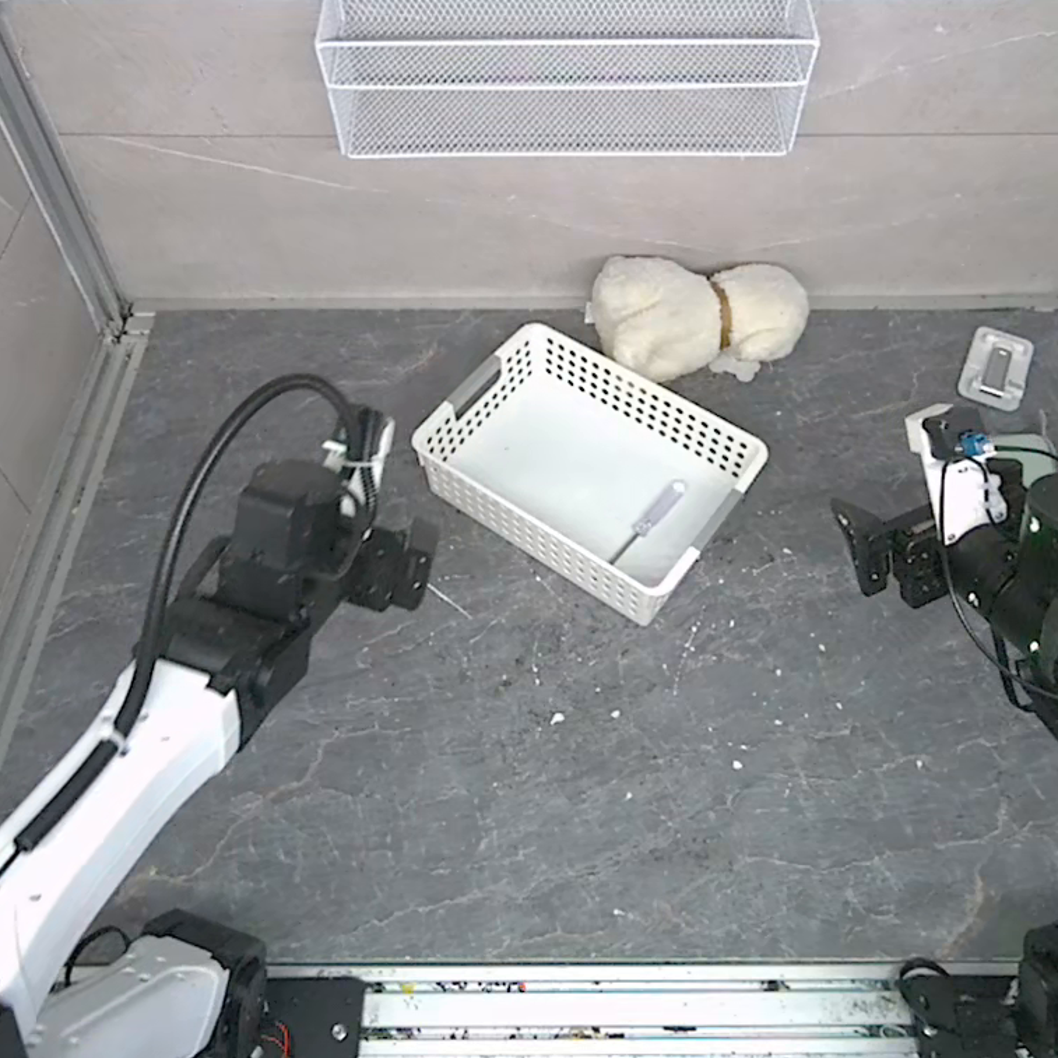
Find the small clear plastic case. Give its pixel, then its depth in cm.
(998, 359), 116.2 cm
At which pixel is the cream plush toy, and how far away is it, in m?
(664, 319), 1.088 m
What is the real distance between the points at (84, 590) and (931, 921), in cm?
81.2
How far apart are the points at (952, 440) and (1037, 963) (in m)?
0.350
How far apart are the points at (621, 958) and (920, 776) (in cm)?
29.9
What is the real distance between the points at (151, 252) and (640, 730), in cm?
79.3
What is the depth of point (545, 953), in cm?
79.0
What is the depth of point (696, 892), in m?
0.819
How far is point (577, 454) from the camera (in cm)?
108.9
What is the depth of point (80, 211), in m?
1.147
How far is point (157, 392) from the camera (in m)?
1.158
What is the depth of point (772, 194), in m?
1.164
